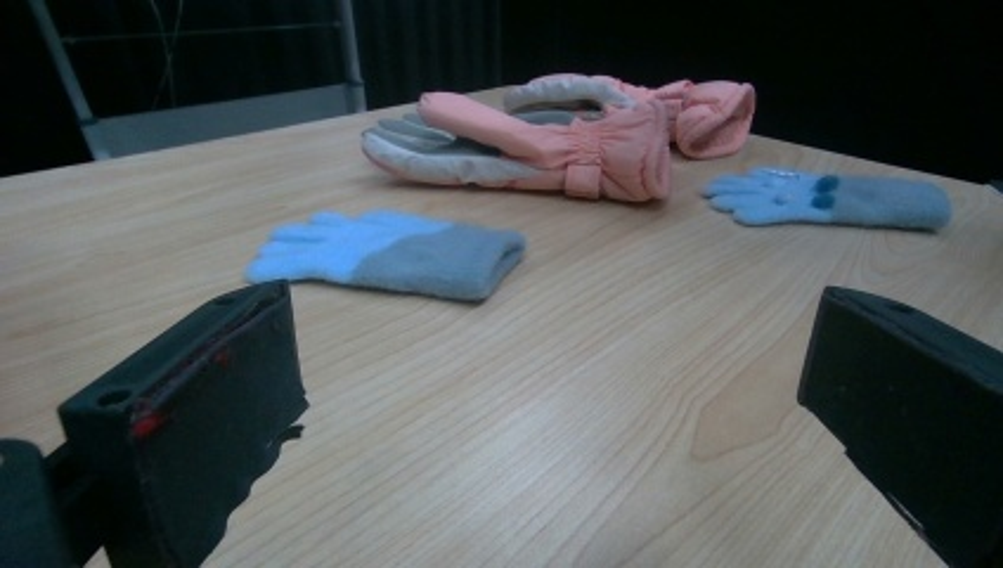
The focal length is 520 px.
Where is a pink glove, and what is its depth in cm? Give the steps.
Pixel: (462, 145)
Opposite edges: (362, 138), (667, 152)
Size in pixels = √((667 − 362)² + (152 − 138)²) = 305 px
True size ≈ 19.7 cm
Depth = focal length × true size / size in pixels = 520 × 19.7 / 305 = 33.6 cm
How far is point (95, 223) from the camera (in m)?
0.310
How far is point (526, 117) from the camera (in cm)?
38.3
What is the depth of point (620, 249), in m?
0.282
